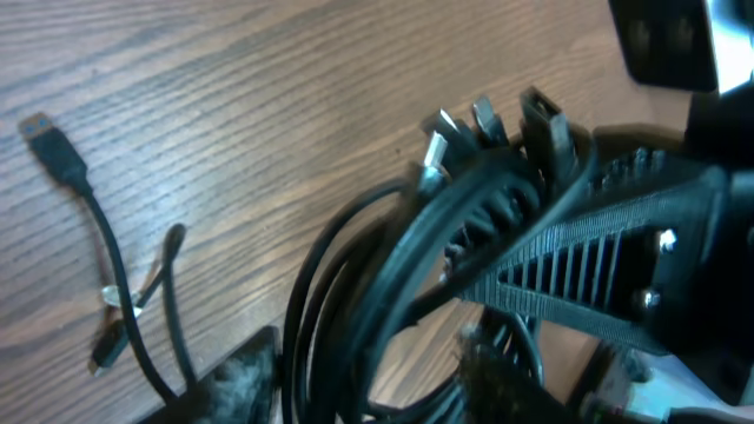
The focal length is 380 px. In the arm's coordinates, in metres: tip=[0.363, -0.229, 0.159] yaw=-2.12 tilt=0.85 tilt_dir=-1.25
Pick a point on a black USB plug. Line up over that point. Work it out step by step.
Black USB plug: pixel (51, 146)
Spot straight below the gripper: (210, 302)
Offset right in the picture ≈ -0.081 m
Offset up in the picture ≈ 0.079 m
Picture right, in the arm's axes = (cos(yaw), sin(yaw)) = (cos(-2.12), sin(-2.12)) = (-0.522, -0.853)
Picture up, in the arm's axes = (-sin(yaw), cos(yaw)) = (0.853, -0.522)
Move = offset right × picture right + offset up × picture up = -0.081 × (-0.522, -0.853) + 0.079 × (0.853, -0.522) = (0.110, 0.028) m
Target = tip + move = (0.363, -0.229) + (0.110, 0.028) = (0.473, -0.201) m
Distance to move = √(0.110² + 0.028²) = 0.114 m
Lined up before moving (within 0.02 m)? 0.114 ≥ 0.02, so no
